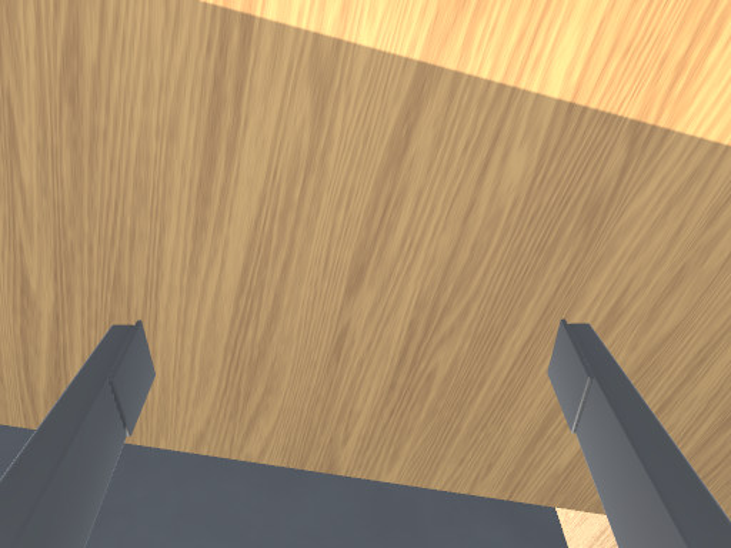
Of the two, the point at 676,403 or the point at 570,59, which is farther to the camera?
the point at 676,403

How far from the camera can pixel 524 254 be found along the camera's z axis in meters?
0.259

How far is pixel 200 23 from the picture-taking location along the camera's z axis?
202 mm

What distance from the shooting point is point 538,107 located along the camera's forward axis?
221 mm

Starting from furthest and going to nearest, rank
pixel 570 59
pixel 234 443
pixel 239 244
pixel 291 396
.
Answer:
pixel 234 443, pixel 291 396, pixel 239 244, pixel 570 59

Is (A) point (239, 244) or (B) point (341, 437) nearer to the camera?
(A) point (239, 244)

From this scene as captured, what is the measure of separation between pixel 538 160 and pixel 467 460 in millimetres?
188

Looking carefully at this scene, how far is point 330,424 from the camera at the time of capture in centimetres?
31.9

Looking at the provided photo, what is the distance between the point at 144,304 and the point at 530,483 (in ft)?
0.811

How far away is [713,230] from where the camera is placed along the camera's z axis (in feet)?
0.832

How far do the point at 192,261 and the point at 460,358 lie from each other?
0.139m

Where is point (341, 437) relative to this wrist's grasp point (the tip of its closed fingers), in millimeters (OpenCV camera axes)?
(-11, 76, 201)

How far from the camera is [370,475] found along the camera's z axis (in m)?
0.345

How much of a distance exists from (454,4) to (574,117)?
6.4 centimetres

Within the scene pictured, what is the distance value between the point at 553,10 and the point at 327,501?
1.593 ft

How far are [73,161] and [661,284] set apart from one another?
0.262 meters

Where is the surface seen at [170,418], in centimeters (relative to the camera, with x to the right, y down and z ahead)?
(-10.6, 7.9, 31.4)

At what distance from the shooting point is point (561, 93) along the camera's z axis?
0.716 feet

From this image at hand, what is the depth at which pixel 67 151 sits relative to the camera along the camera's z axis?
0.227 metres

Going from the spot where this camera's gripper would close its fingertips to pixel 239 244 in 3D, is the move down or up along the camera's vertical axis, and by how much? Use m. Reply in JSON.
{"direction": "up", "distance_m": 0.029}

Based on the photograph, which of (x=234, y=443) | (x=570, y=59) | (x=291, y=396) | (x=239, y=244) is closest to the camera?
(x=570, y=59)

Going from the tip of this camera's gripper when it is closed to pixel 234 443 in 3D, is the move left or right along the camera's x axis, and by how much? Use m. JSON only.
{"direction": "left", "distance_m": 0.071}

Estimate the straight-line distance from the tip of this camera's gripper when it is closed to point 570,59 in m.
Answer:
0.150

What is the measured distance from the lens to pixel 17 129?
222 millimetres

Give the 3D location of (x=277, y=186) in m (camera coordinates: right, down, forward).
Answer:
(-0.036, -0.036, 0.238)

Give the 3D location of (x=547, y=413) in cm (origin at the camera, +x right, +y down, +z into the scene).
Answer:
(10.0, 7.7, 31.7)

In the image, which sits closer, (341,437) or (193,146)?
(193,146)
